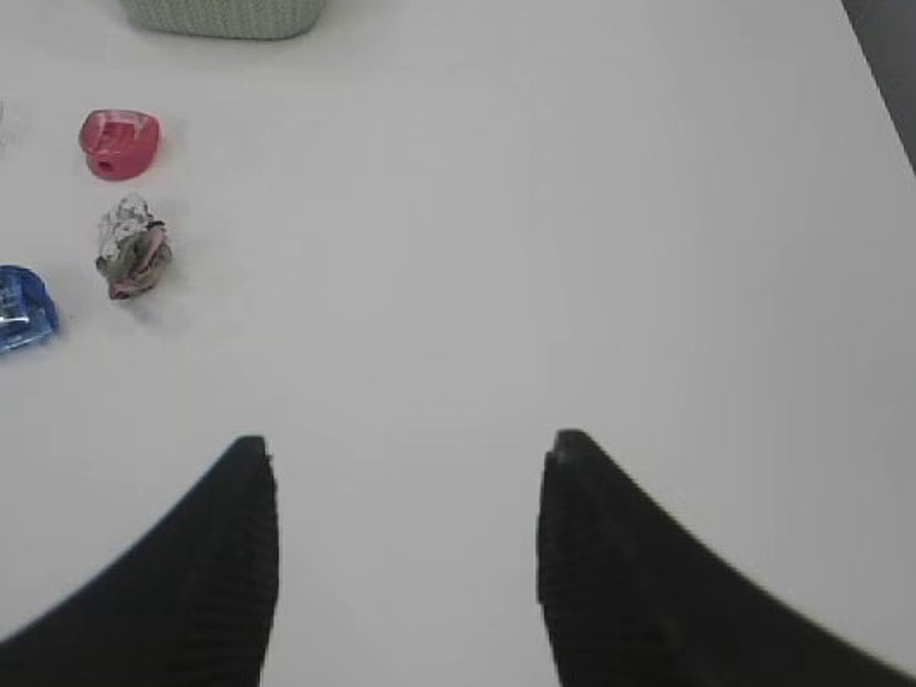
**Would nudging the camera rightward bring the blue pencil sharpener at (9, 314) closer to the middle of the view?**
no

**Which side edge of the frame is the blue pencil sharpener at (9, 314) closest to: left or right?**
left

